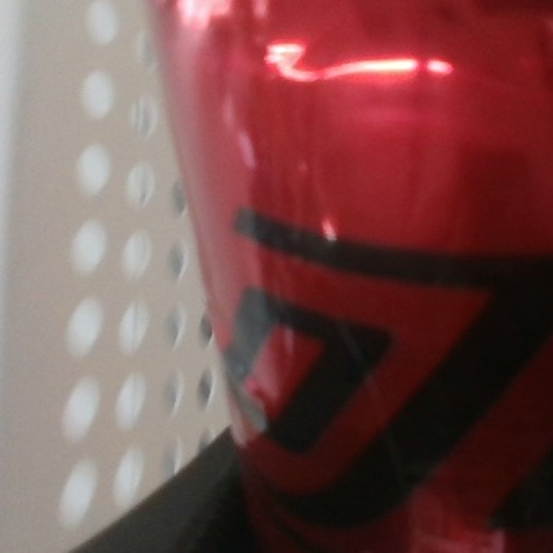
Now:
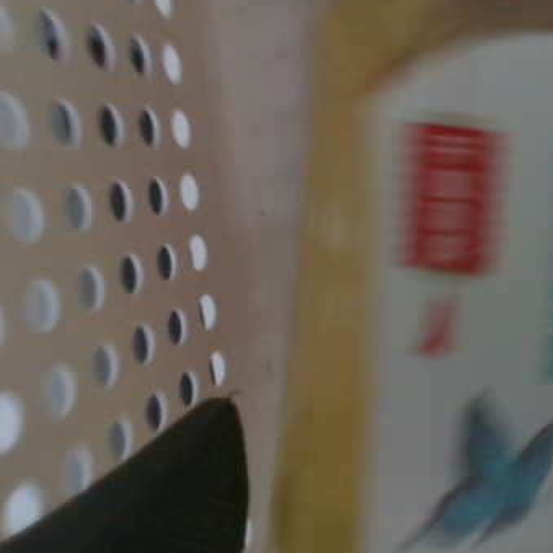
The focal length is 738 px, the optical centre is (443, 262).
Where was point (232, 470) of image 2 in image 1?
on the gripper
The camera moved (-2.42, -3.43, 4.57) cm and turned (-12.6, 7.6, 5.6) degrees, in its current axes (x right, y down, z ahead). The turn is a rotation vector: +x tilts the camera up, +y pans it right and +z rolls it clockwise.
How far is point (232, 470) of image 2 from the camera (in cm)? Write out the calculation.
In image 1: it moves with the camera, so can't triangulate
Depth by eye ≈ 11.5 cm
